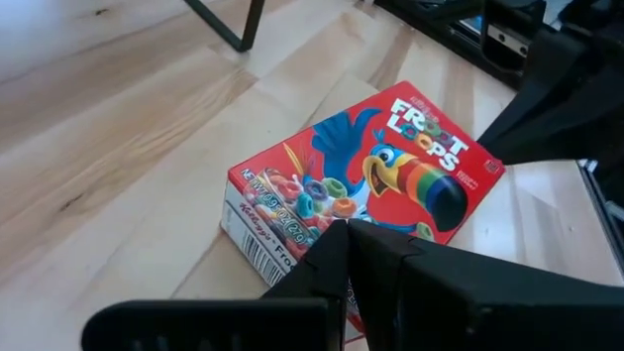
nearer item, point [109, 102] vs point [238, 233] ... Point [238, 233].
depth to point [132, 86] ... 13.3cm.
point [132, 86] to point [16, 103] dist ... 3.7cm.
